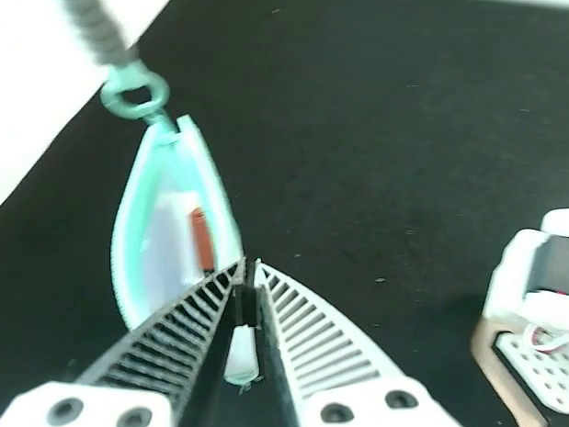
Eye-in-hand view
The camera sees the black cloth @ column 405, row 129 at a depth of 410mm.
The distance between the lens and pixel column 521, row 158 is 371mm.
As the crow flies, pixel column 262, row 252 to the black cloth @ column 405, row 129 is 185mm.
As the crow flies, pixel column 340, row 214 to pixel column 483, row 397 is 185mm.
